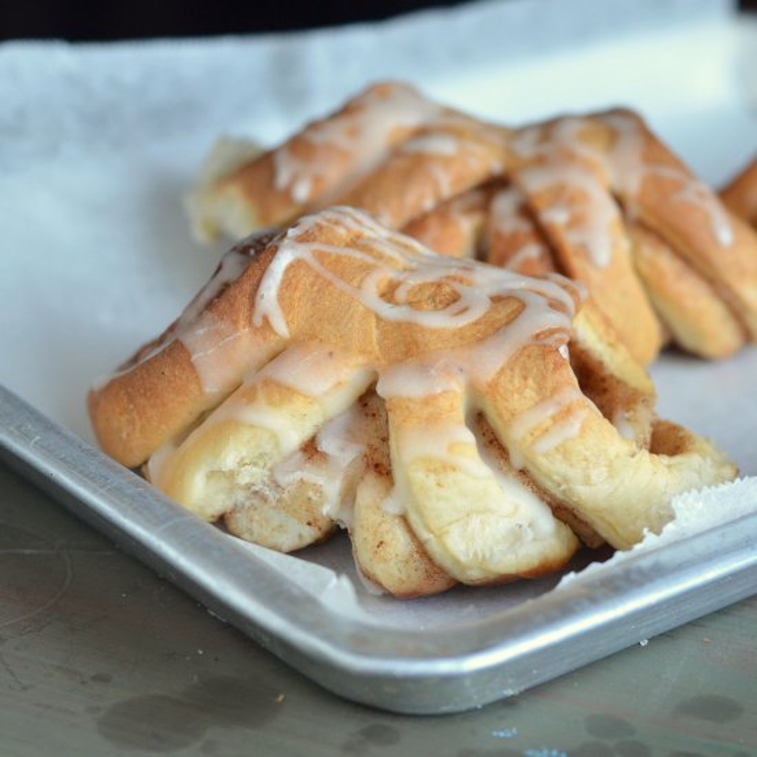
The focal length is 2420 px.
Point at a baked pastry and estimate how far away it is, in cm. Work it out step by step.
Pixel: (398, 412)
Endpoints: (123, 368), (734, 472)
Span in the image = √((734 - 123)² + (472 - 368)²) = 620 px
Real span ≈ 12.0 cm
Distance from the camera = focal length · real span / span in the image = 2420 · 12.0 / 620 = 46.8 cm
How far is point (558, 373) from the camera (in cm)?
45.8
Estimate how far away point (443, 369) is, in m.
0.46
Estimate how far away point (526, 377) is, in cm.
45.8
